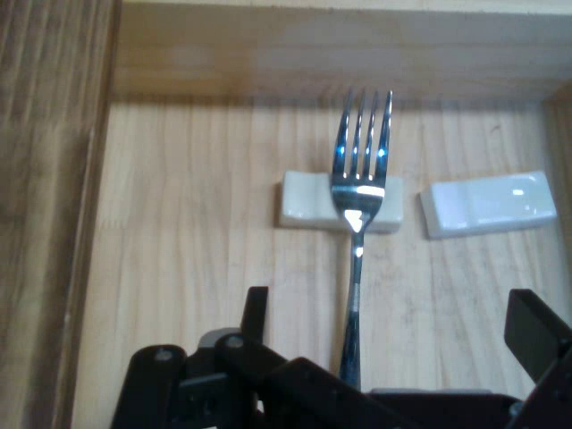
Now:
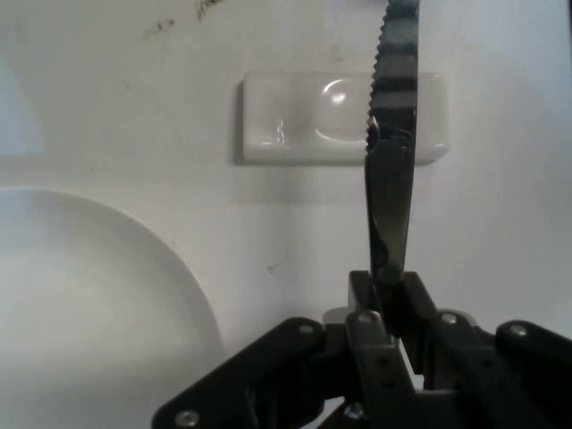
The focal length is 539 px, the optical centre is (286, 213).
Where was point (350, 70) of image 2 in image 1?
out of view
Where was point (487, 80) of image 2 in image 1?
out of view
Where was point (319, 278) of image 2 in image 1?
out of view
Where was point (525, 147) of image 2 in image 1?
out of view
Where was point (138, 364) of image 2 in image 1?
out of view
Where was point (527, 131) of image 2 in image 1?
out of view
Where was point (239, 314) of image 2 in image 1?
out of view
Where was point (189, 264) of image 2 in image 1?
out of view
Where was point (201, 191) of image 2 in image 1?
out of view
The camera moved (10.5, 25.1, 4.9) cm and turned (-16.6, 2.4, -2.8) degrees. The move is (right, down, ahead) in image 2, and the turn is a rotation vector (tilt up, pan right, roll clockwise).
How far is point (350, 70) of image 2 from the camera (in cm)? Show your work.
Match in image 1: out of view, so can't triangulate
Estimated depth ≈ 27.7 cm
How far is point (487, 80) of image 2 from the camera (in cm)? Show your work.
Match in image 1: out of view, so can't triangulate
Estimated depth ≈ 28.3 cm
